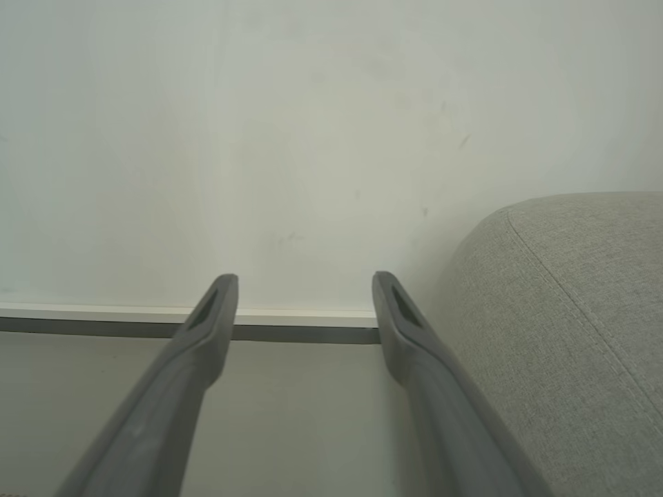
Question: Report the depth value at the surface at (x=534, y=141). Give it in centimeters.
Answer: 38.6

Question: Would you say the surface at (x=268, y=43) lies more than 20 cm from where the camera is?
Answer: Yes

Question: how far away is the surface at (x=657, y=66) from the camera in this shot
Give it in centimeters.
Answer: 34.4

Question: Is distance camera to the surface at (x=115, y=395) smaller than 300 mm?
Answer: No

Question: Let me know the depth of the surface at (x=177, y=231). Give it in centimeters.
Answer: 46.3

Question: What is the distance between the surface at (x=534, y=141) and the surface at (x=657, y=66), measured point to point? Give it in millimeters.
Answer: 127

